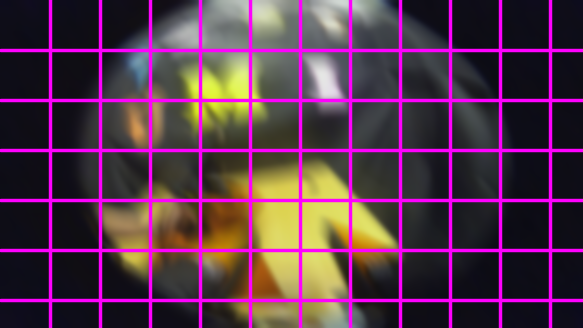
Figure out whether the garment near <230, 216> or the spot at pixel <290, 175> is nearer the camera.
garment near <230, 216>
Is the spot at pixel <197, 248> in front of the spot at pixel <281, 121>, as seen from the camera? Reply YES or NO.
YES
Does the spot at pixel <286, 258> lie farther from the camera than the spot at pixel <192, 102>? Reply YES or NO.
NO
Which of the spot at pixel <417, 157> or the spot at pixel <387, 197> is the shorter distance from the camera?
spot at pixel <417, 157>
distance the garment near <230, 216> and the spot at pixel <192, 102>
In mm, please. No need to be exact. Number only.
584
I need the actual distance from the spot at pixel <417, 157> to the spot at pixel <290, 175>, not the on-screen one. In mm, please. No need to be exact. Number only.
681
